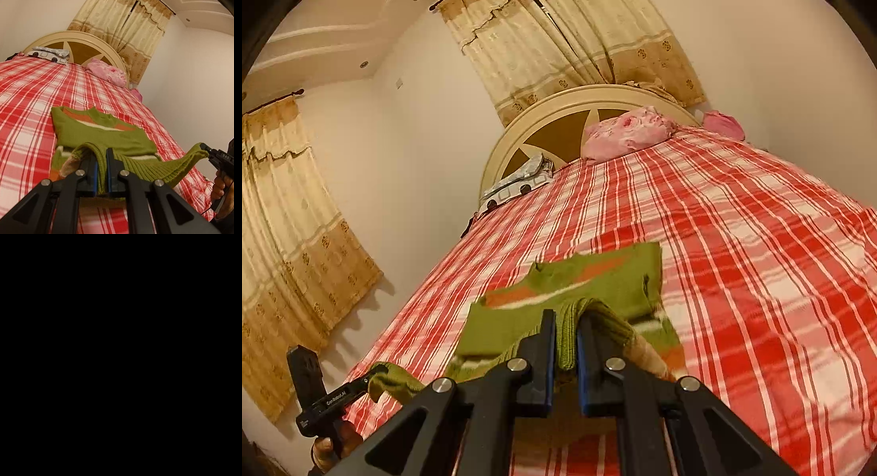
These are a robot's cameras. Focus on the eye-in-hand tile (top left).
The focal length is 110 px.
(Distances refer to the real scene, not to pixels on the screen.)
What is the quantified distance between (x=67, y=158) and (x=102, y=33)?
5.974 feet

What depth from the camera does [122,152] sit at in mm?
324

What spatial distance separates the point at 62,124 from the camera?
28.1cm

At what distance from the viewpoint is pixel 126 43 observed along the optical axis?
1558 millimetres

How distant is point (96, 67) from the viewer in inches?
52.51

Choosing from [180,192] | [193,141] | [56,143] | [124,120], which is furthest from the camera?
[193,141]

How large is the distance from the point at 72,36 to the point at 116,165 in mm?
1799

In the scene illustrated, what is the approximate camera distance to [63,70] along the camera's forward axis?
909 millimetres

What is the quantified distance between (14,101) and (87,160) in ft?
1.256

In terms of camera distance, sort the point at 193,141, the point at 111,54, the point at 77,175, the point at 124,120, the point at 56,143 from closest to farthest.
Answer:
the point at 77,175 < the point at 56,143 < the point at 124,120 < the point at 193,141 < the point at 111,54

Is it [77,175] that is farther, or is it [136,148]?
[136,148]

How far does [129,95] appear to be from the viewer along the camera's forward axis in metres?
1.249

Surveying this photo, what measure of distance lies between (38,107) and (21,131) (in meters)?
0.131

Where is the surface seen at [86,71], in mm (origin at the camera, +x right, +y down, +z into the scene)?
(-354, -559, 1266)

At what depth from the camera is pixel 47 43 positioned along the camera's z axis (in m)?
1.156

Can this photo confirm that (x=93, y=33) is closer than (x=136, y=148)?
No

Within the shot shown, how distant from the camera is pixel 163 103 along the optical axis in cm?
203.9

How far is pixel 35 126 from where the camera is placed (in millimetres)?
251

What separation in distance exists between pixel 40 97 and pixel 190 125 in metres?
1.809

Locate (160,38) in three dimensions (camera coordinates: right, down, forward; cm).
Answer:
(86.2, -147.4, 162.1)

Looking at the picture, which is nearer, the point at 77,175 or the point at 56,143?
the point at 77,175

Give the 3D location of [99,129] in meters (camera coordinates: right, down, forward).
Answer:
(-0.060, 0.044, 0.377)

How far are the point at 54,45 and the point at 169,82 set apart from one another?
2.101 meters
